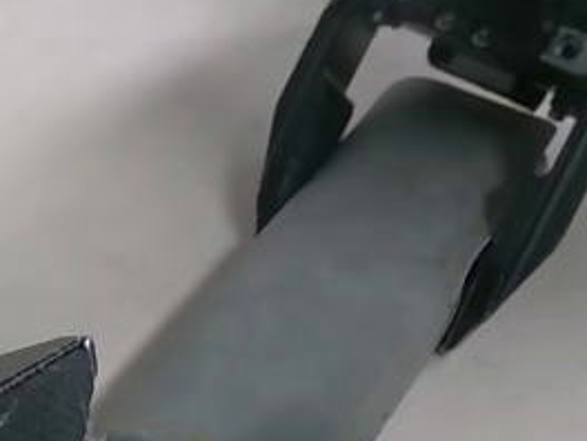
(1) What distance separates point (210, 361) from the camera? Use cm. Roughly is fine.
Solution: 19 cm from the camera.
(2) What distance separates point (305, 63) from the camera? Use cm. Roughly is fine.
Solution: 25 cm from the camera.
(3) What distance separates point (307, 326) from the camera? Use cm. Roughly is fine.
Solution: 20 cm from the camera.
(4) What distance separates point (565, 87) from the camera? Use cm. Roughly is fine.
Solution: 23 cm from the camera.
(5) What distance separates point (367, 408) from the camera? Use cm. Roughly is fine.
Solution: 19 cm from the camera.
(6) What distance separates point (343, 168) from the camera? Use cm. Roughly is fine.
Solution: 25 cm from the camera.
